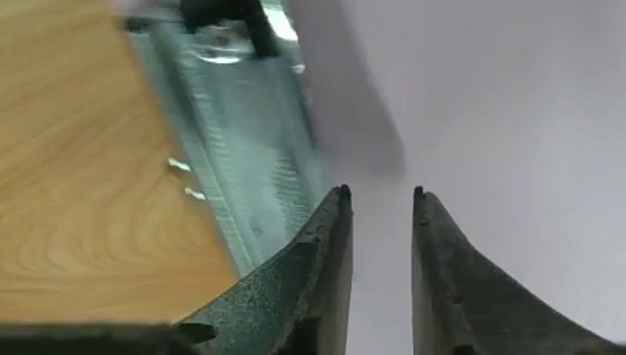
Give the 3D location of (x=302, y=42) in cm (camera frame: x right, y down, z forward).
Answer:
(-0.2, -2.8, 13.5)

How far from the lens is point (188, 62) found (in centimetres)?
13.9

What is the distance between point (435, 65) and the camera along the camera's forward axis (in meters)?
0.137

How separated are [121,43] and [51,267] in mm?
80

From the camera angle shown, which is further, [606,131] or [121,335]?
[606,131]

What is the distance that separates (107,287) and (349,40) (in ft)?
0.348

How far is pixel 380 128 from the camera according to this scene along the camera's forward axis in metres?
0.150

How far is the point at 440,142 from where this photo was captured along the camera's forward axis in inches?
6.01

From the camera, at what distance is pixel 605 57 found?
0.134m

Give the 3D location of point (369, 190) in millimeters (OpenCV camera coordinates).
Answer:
(14, 3, 165)

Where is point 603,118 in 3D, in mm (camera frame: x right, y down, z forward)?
(67, -14, 146)

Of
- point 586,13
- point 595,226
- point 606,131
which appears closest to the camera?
point 586,13

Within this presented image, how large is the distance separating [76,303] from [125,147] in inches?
2.57

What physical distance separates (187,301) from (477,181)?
9.2 cm

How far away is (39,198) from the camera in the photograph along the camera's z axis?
17.1 cm

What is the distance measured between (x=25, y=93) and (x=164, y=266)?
62 millimetres

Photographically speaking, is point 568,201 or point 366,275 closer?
point 568,201

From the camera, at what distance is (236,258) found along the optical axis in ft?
0.589

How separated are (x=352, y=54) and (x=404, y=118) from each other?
2.1cm

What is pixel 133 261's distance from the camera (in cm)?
18.7

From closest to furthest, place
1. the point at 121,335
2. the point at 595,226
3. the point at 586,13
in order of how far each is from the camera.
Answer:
the point at 121,335, the point at 586,13, the point at 595,226

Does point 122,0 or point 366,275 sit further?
point 366,275

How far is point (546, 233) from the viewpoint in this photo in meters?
0.175
